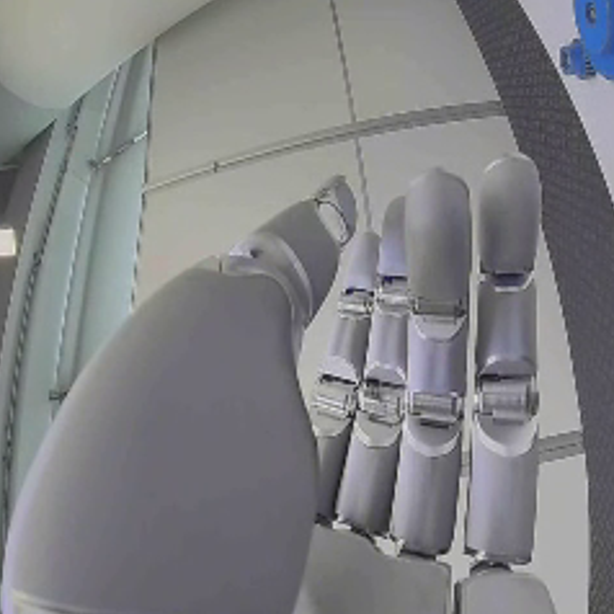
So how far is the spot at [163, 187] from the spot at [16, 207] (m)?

1.07

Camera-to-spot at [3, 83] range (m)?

1.16

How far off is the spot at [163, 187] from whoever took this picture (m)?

1.44

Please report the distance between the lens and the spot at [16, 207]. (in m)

1.58

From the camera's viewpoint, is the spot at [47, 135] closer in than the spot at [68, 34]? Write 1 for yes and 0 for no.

0

